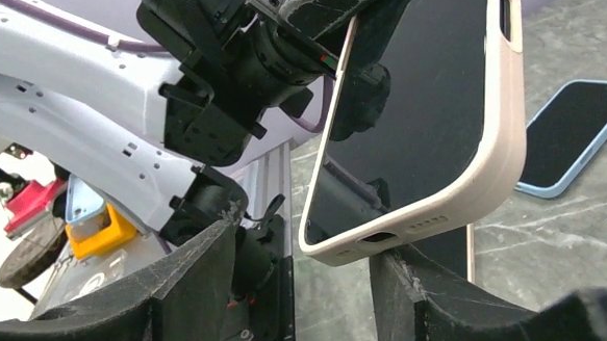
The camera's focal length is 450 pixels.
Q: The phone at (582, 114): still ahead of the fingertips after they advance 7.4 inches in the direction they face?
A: yes
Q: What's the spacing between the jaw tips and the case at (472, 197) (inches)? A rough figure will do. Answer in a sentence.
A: Measured at the fingertips, my distance to the case at (472, 197) is 3 inches.
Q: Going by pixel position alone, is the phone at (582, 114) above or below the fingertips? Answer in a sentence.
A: In the picture, the phone at (582, 114) is above the fingertips.
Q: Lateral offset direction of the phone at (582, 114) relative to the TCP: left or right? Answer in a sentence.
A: To line up with the phone at (582, 114), the gripper must shift right.
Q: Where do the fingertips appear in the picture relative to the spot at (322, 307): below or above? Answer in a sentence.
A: In the picture, the fingertips are above the spot at (322, 307).
